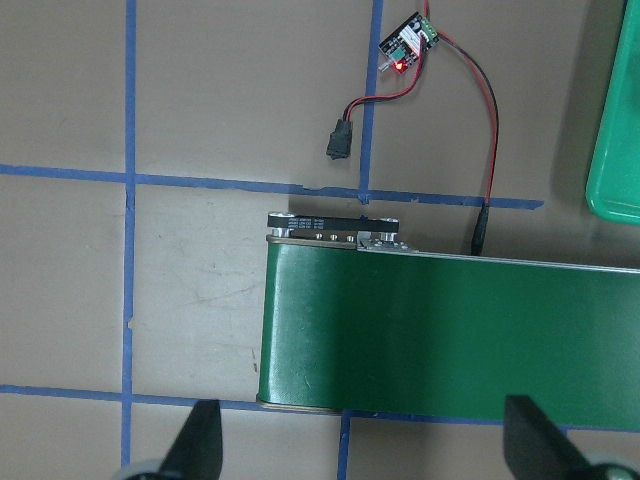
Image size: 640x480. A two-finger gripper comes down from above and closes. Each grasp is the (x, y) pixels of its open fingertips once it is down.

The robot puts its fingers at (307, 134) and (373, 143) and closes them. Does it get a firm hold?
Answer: Yes

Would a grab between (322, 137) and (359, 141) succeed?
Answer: Yes

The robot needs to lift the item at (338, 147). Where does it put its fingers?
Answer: [[322, 136], [359, 147]]

